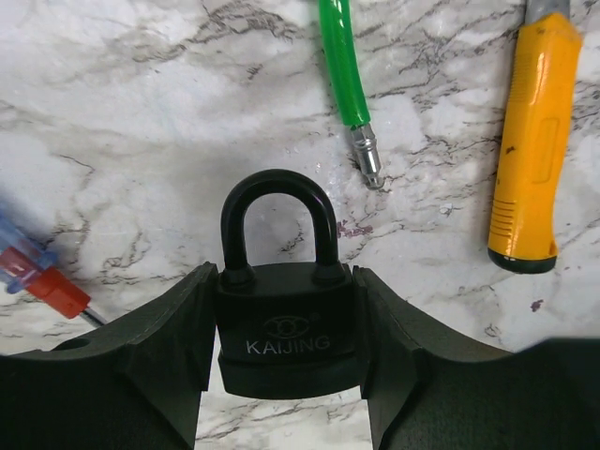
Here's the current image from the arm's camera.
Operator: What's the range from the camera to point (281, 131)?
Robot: 169 millimeters
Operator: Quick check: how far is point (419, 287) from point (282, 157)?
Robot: 114 millimeters
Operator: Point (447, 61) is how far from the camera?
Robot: 168 millimeters
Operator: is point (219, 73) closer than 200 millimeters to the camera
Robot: yes
